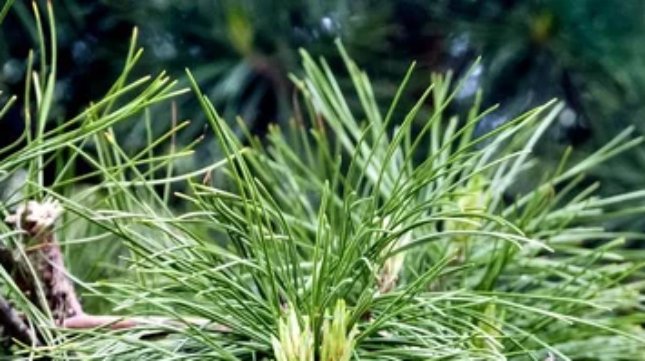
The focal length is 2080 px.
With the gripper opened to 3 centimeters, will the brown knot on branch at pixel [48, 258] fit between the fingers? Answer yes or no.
yes
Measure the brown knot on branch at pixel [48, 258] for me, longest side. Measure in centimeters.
4.6 centimeters
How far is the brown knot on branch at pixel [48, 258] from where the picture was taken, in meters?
0.786 meters
